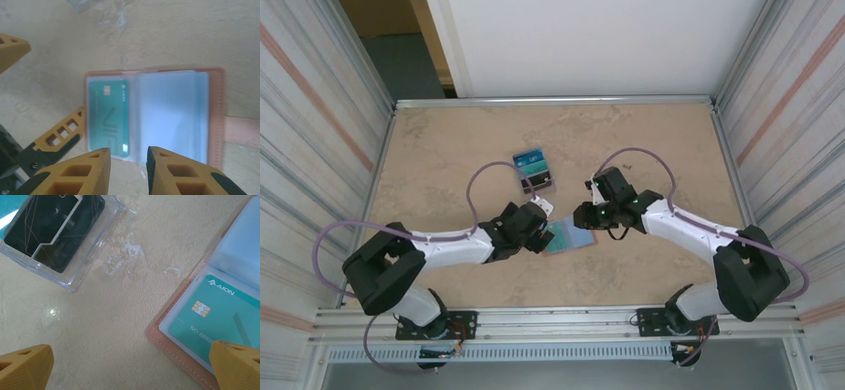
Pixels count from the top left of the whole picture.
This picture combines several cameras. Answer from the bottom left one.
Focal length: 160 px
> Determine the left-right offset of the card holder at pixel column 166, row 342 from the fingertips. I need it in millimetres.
right: 29 millimetres
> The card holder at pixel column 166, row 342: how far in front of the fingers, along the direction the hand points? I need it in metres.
0.025 metres
